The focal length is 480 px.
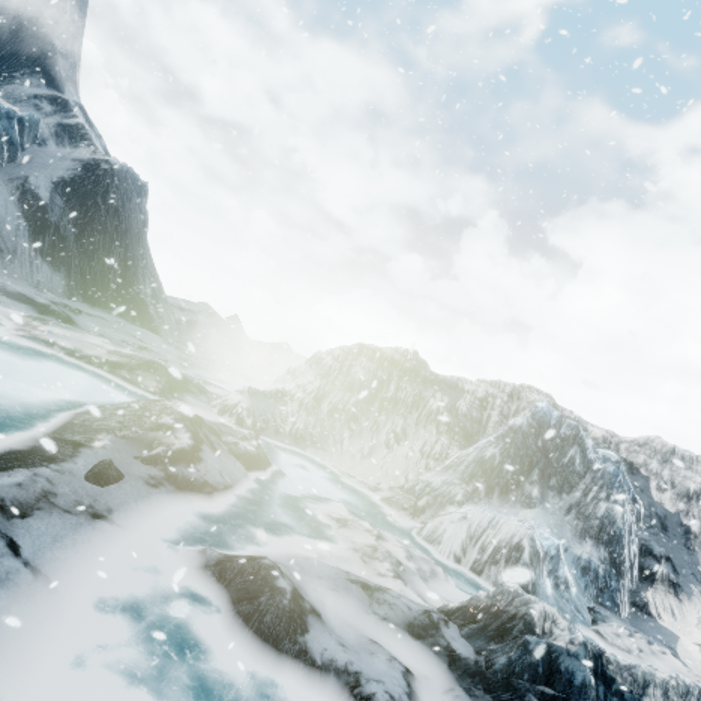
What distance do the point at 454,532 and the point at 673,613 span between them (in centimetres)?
697

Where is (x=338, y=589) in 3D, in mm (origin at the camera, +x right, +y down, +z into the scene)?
(-198, 3589, 7264)

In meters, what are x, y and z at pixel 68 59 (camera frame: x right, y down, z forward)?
(-26.01, -26.75, 42.42)

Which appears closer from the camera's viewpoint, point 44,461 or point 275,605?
point 275,605

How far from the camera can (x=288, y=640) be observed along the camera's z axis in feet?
17.2

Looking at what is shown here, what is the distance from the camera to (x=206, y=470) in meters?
9.19

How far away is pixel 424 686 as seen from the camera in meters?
5.89

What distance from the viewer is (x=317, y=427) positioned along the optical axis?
18028 mm

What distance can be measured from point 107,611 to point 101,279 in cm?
3098

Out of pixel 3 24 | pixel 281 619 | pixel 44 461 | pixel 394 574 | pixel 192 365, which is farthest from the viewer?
pixel 3 24

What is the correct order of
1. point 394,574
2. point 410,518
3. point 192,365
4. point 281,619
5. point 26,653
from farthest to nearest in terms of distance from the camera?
point 192,365 → point 410,518 → point 394,574 → point 281,619 → point 26,653

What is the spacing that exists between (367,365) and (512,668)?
1478cm

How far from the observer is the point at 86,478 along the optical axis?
21.9 ft

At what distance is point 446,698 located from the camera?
5.86m

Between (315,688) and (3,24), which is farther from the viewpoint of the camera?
(3,24)

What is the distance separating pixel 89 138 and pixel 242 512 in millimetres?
39244

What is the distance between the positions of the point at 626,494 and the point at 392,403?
8.56 metres

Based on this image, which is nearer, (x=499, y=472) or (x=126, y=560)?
(x=126, y=560)

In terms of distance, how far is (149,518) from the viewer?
22.6 feet

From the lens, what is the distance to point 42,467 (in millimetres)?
6408

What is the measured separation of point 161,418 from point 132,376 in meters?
6.39

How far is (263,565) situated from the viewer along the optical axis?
6.10m

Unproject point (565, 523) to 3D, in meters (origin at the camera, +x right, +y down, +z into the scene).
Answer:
(6.50, 5.27, 15.11)
